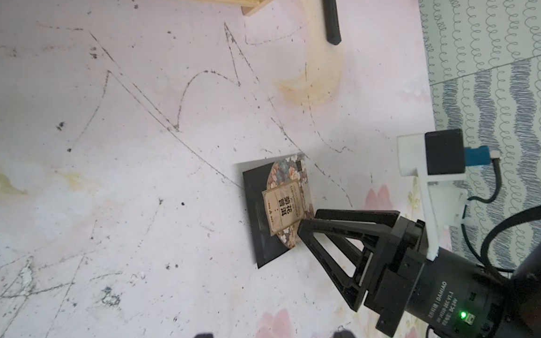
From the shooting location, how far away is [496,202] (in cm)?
59.4

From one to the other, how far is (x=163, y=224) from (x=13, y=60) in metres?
0.121

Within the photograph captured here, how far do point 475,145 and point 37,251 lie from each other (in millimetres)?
685

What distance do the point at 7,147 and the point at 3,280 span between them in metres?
0.064

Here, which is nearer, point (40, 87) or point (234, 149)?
point (40, 87)

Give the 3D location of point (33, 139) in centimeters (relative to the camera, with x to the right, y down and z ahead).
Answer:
(-13.0, -1.5, 17.4)

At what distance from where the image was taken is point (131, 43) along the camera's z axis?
8.44 inches

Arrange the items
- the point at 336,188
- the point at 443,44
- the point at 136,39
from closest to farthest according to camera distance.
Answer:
the point at 136,39 < the point at 336,188 < the point at 443,44

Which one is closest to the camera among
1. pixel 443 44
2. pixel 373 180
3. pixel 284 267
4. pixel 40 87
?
pixel 40 87

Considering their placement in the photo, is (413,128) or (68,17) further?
(413,128)

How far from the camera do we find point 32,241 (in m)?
0.170

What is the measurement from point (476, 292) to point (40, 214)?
0.283 m

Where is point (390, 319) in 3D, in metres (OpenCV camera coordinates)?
(0.087, 0.102, 0.226)

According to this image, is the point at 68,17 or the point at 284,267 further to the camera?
the point at 284,267

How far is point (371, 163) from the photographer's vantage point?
1.359 ft

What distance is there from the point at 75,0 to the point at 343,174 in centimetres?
28.6

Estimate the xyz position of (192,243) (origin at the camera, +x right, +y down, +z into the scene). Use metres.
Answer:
(-0.058, 0.052, 0.233)

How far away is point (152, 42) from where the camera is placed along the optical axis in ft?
0.737

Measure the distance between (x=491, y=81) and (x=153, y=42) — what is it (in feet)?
1.965

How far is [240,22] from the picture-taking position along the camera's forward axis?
280 mm

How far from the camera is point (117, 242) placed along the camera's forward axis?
0.199 m

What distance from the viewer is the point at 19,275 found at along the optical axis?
165 mm

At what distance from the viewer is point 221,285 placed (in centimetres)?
24.7
